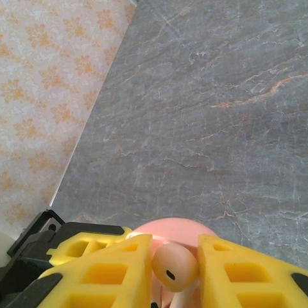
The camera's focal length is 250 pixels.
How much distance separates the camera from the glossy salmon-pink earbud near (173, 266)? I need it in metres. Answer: Approximately 0.08m.
